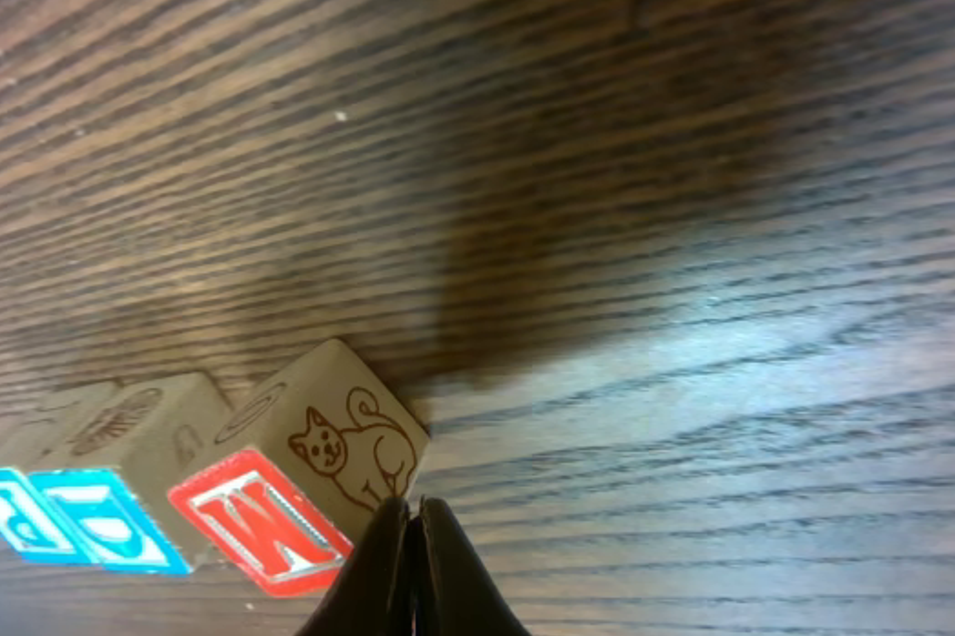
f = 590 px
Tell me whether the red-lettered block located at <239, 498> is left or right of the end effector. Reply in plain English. Compared with the jaws, the red-lettered block located at <239, 498> is off to the left.
